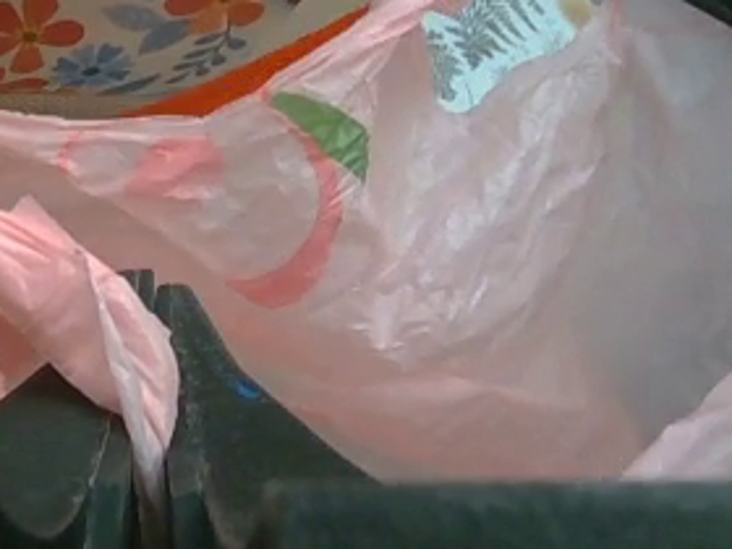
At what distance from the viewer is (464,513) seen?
3.5 centimetres

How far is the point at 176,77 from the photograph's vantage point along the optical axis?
16.54 inches

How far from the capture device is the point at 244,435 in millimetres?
89

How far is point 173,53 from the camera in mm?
400

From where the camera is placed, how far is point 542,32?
0.705 m

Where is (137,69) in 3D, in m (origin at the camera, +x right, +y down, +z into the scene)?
(-0.091, -0.082, 0.400)

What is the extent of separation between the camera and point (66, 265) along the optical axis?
10.6 cm

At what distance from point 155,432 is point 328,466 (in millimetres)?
16

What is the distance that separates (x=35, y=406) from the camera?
9.2 cm

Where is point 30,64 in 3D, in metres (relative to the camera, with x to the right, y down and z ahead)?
(-0.126, -0.079, 0.369)

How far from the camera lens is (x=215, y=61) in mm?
420

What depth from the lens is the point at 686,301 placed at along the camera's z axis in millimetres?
262

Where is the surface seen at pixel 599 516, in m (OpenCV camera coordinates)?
(0.007, 0.008, 0.036)
